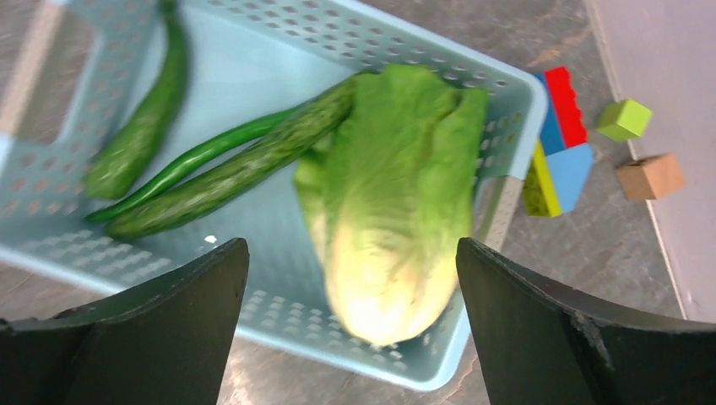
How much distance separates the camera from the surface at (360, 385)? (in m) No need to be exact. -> 0.30
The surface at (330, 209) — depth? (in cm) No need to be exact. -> 25
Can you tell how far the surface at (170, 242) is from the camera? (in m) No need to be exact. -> 0.29
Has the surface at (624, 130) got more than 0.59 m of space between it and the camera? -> no
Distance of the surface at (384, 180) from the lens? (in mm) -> 214
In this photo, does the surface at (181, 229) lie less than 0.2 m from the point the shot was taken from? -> no
